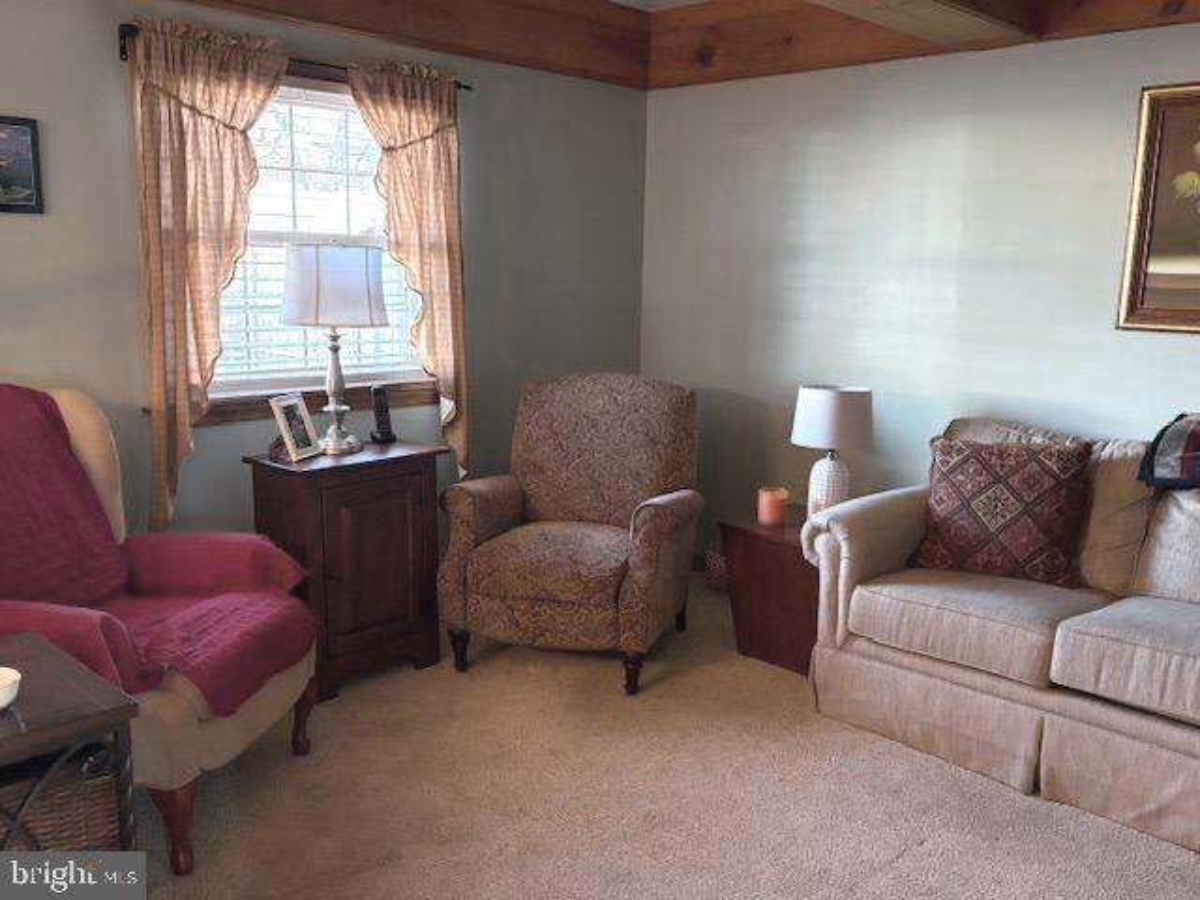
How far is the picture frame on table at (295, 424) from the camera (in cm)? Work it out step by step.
Edges: (283, 395), (307, 459)
True size ≈ 21.9 cm
Size in pixels = √((307 - 283)² + (459 - 395)²) = 68 px
Focal length ≈ 1060 px
Depth = focal length × true size / size in pixels = 1060 × 21.9 / 68 = 341.4 cm
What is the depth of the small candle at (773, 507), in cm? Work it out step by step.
Edges: (773, 486), (773, 528)
True size ≈ 14.6 cm
Size in pixels = 528 - 486 = 42 px
Depth = focal length × true size / size in pixels = 1060 × 14.6 / 42 = 368.5 cm
